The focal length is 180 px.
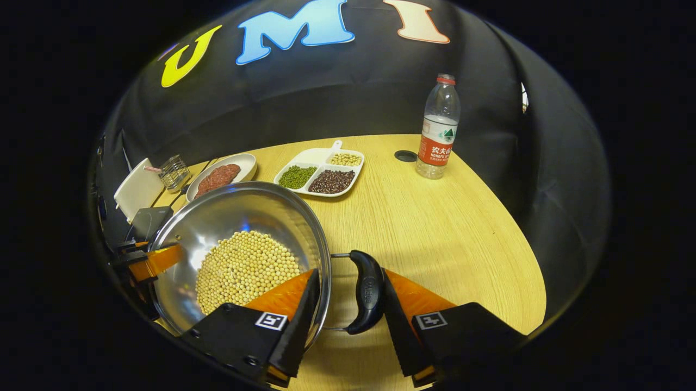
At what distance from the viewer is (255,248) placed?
0.678ft

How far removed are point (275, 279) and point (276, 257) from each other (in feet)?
0.11

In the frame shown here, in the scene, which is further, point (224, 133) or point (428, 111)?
point (224, 133)

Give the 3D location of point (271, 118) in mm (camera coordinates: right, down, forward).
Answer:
(-241, -287, 448)

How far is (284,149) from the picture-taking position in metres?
0.47

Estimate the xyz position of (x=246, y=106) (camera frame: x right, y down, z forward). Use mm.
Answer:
(-322, -331, 402)

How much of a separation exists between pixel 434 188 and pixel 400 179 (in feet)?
0.22

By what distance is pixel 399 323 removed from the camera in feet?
0.24

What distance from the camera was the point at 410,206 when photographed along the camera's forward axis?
261 millimetres

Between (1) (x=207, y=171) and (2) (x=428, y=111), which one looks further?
(1) (x=207, y=171)

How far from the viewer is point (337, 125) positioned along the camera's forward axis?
486 millimetres

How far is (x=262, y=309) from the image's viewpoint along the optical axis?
0.07 m

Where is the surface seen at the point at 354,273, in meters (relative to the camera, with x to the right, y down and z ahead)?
(0.005, 0.097, 0.187)

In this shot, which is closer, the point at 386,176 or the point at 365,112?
the point at 386,176

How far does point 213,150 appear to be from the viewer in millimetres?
486

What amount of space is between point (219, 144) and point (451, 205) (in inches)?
28.16

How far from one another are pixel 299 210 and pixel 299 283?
8.4 cm

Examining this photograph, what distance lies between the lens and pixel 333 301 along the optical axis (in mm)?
160

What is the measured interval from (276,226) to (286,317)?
16.1cm

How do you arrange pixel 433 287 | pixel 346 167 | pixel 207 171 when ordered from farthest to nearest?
pixel 207 171
pixel 346 167
pixel 433 287

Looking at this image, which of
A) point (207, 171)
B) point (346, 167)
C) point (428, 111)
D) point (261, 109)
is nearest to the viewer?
point (428, 111)

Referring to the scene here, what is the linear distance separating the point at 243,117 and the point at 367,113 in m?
0.40

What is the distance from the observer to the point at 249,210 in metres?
0.22
